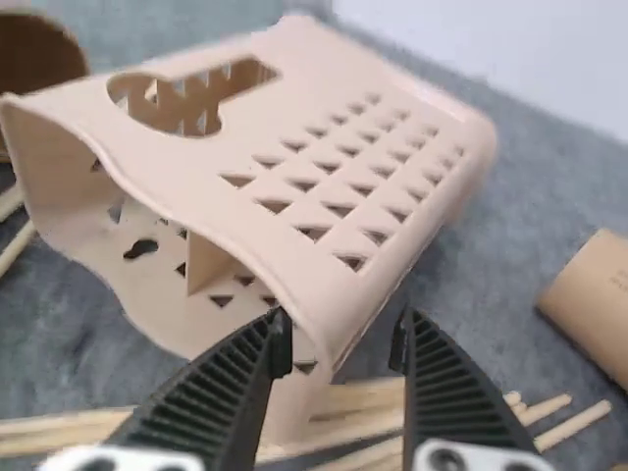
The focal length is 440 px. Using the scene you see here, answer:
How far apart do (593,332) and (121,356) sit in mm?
212

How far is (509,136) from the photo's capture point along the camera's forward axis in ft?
1.046

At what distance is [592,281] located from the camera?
205 mm

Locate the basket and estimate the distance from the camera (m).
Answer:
(294, 176), 0.162 m

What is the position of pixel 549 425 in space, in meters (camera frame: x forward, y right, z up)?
(0.200, 0.107, -0.087)

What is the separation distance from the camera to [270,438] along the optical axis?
176 mm

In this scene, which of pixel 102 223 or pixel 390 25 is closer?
pixel 102 223

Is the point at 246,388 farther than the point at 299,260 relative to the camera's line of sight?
No

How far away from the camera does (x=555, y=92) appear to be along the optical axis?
369mm

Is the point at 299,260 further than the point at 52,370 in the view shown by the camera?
No

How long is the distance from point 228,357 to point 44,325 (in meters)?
0.125

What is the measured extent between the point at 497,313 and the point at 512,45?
0.249 m

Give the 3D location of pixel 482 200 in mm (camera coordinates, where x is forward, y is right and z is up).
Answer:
(276, 106, 19)

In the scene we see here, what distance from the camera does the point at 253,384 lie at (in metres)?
0.098

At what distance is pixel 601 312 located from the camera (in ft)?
0.668

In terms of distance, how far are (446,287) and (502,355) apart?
0.041 meters

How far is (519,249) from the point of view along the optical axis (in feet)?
0.844

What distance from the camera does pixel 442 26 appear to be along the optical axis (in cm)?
37.9
